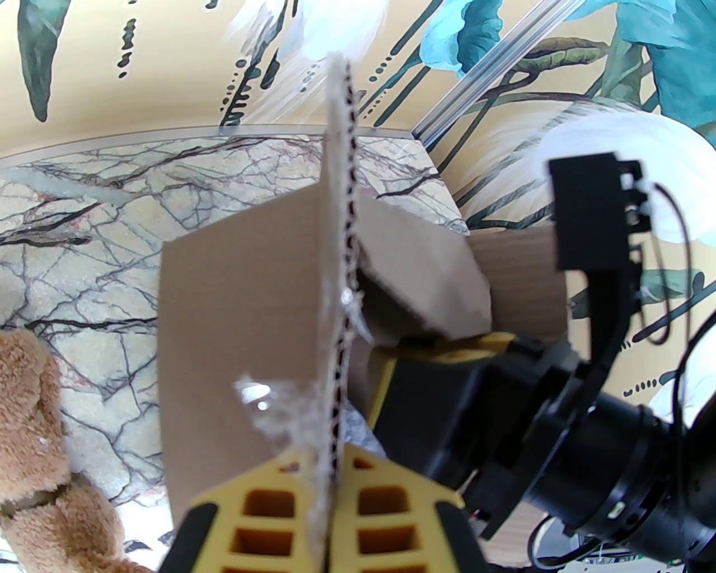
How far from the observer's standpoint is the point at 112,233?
1.140 feet

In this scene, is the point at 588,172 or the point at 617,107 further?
the point at 617,107

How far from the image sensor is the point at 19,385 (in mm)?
170

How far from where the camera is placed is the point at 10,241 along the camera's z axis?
0.927ft

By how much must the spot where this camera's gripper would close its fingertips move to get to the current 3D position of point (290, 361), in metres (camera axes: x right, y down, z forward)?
(-0.007, -0.015, 0.039)

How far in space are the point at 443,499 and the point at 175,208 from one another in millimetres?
403

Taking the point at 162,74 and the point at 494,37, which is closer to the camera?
the point at 162,74

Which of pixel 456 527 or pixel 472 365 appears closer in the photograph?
pixel 456 527

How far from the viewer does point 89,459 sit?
0.252 metres

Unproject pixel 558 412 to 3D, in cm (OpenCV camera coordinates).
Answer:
(7.5, 4.4, 9.5)

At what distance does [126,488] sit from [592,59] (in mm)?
827

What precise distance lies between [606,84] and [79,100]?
2.425ft

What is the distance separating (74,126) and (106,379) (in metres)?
0.306

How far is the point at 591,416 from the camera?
10.0 centimetres

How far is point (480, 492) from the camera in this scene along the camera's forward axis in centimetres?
9.9

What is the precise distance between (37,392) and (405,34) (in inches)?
22.99

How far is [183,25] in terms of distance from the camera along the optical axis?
0.303 metres

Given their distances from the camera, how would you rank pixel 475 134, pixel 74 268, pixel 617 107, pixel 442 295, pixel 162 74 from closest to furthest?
1. pixel 442 295
2. pixel 74 268
3. pixel 162 74
4. pixel 617 107
5. pixel 475 134

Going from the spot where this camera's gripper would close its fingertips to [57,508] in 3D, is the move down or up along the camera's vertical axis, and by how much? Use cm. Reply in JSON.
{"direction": "down", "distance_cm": 11.7}

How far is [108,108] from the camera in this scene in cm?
35.9

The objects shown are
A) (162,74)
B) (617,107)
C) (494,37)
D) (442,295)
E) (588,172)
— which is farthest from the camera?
(494,37)

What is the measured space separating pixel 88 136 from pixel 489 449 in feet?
1.668

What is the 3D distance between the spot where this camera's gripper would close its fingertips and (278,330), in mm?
53

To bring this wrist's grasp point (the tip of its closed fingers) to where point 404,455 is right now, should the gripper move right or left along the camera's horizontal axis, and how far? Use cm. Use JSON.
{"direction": "right", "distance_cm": 3.6}

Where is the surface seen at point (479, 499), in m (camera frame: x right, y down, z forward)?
(0.052, 0.075, 0.099)

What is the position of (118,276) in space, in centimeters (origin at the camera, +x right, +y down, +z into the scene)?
(-20.8, 0.2, 33.4)

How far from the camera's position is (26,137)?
31.3cm
